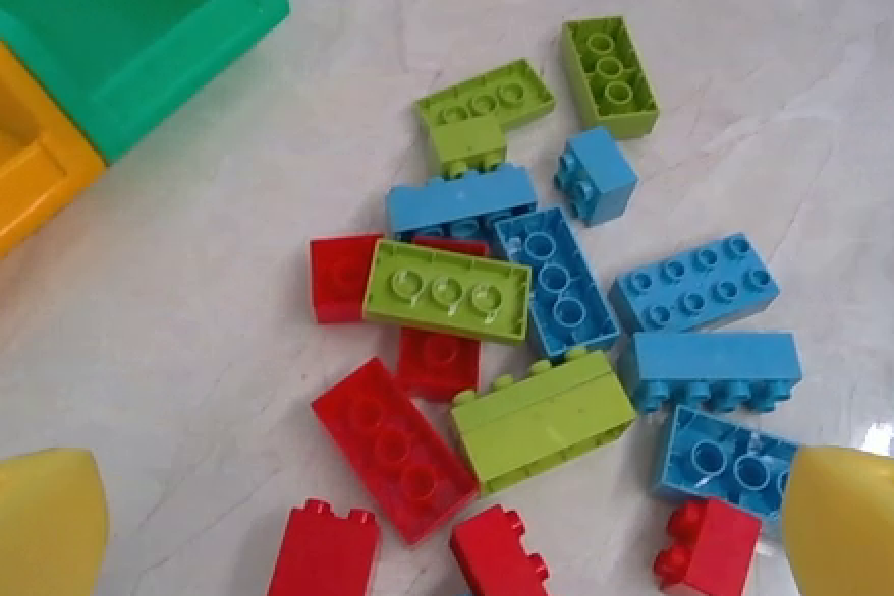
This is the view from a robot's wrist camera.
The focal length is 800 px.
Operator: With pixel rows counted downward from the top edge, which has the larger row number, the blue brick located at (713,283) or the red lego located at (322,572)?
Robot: the red lego
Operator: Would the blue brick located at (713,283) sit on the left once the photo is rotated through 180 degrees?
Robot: yes
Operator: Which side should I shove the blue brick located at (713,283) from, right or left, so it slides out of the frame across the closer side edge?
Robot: left
